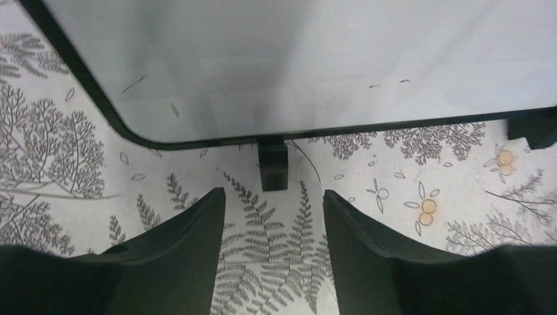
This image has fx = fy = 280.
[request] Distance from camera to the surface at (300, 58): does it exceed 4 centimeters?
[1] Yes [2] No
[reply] 1
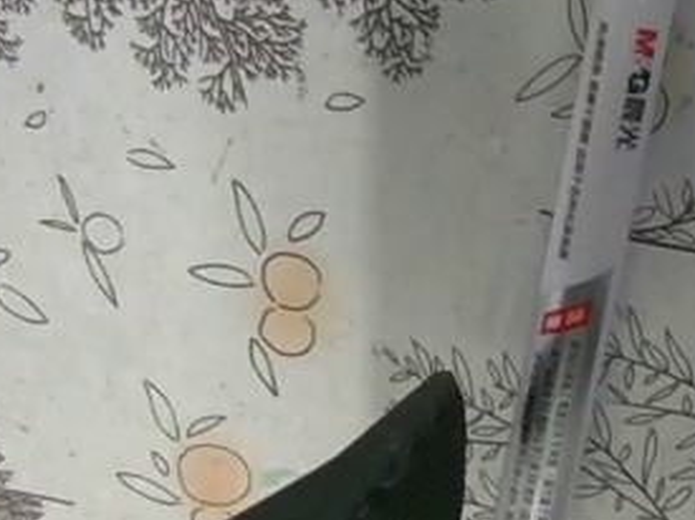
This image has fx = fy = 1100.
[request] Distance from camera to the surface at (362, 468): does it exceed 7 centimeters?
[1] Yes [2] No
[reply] 1
